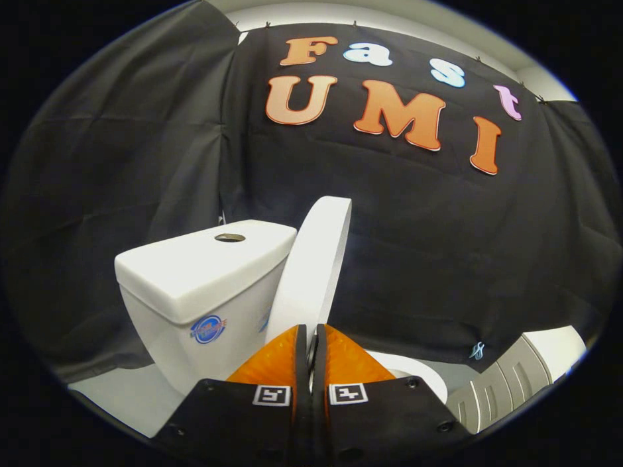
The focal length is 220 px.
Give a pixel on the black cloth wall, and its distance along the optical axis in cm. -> (444,258), 94.4 centimetres
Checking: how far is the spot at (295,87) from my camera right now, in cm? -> 91.7 centimetres
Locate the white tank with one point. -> (199,278)
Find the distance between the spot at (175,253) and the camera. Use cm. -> 24.9 centimetres
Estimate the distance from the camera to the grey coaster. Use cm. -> not in the image
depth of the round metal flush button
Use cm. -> 35.2 centimetres
